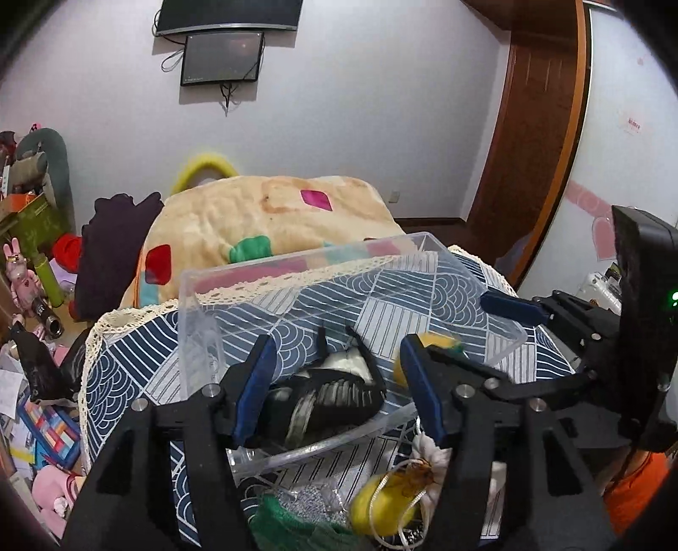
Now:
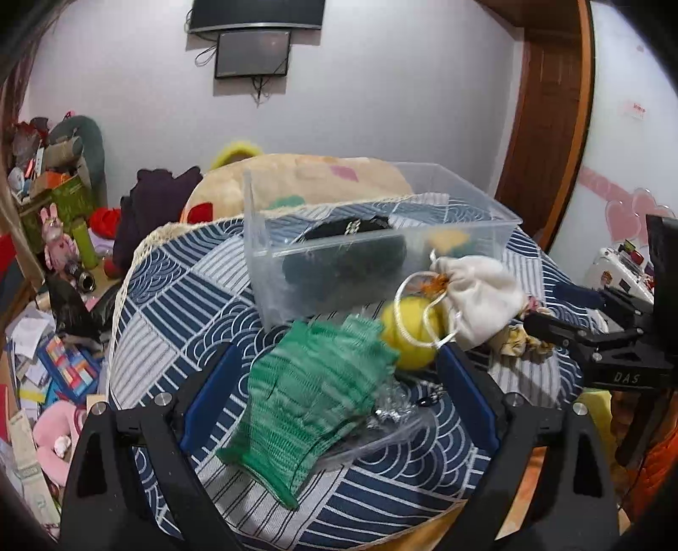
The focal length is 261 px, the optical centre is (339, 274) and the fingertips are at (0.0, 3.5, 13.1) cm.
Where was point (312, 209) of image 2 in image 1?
[274, 292]
